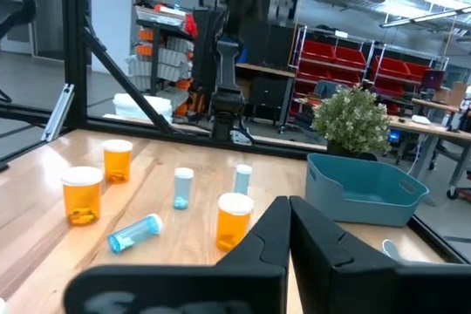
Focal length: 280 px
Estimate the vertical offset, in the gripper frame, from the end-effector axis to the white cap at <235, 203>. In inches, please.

down 4.8 in

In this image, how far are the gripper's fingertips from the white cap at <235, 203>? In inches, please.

10.0 in

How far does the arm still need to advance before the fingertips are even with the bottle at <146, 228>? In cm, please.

20.4 cm

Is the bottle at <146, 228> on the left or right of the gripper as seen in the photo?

left

